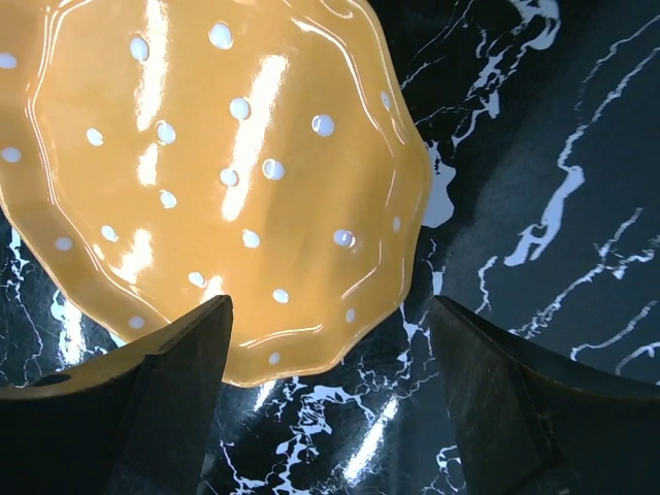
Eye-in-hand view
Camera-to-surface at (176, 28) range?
14.6 cm

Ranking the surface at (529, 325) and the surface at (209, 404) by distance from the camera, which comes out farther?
The surface at (529, 325)

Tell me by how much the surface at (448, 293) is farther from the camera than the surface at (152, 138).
3.5 cm

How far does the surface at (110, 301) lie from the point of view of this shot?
21.1 cm

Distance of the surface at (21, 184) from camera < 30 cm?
Yes

